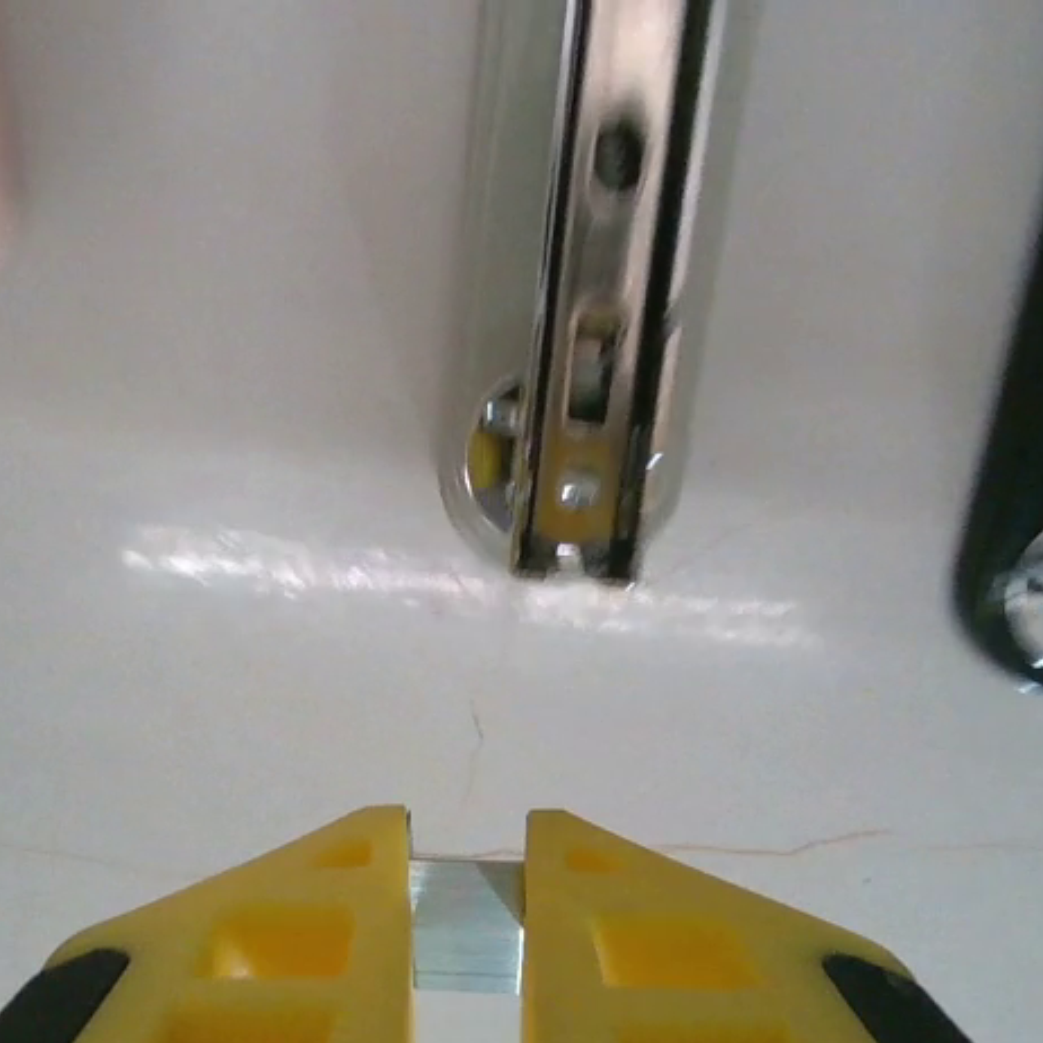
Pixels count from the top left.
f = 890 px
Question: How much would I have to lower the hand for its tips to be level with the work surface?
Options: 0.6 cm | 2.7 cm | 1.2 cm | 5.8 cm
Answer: 5.8 cm

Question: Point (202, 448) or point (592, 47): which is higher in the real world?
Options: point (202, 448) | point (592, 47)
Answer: point (592, 47)

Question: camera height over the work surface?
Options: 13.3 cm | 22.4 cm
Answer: 13.3 cm

